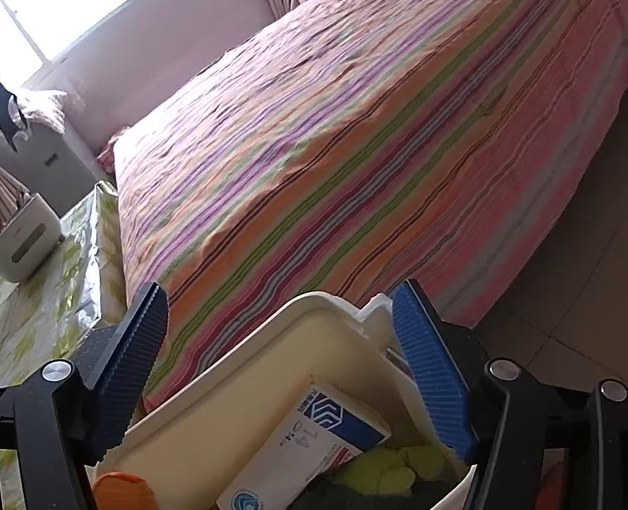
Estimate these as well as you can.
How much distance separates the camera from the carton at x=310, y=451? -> around 10.3 in
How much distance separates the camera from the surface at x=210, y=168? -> around 20.5 in
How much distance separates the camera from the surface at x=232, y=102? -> around 29.1 in
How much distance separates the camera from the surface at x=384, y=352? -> around 8.8 in
